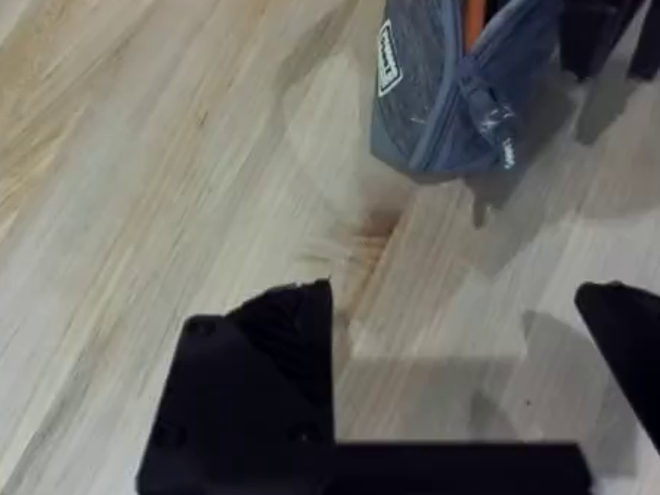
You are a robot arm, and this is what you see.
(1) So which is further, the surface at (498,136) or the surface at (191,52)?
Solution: the surface at (191,52)
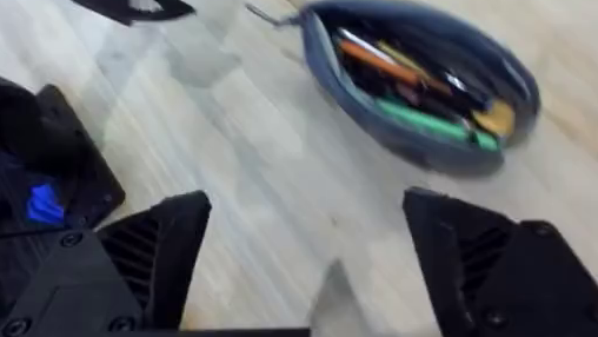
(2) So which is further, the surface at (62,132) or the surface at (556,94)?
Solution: the surface at (62,132)
